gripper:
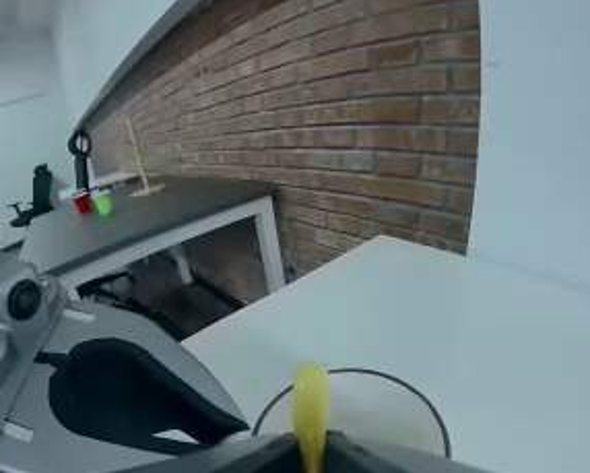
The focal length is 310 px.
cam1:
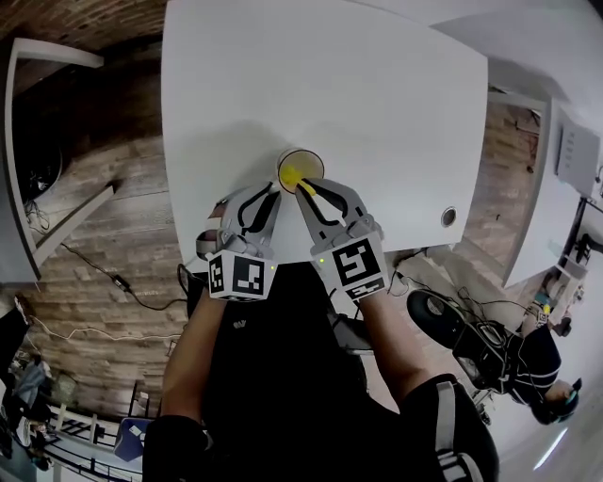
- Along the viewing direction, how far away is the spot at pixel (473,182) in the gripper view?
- roughly 52.2cm
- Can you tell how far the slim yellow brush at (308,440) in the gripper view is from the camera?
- roughly 9.0cm
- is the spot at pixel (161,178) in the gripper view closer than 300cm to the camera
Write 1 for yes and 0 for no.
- 1
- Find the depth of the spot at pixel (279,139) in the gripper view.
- roughly 91.6cm
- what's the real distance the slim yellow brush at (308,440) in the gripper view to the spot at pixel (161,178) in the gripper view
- roughly 174.8cm
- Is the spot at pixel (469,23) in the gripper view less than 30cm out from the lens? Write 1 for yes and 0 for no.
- 0
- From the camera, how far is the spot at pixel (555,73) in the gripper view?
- roughly 30.5cm
